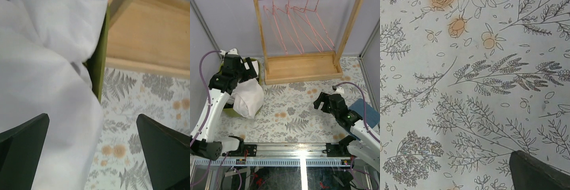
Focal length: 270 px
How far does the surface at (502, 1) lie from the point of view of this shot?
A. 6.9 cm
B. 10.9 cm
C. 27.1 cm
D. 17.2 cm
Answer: C
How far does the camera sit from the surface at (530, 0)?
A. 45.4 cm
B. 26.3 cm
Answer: B
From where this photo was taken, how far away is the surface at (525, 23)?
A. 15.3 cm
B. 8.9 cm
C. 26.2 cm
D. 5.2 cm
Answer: C
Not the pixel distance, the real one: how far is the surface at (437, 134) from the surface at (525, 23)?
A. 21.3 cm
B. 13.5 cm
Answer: B
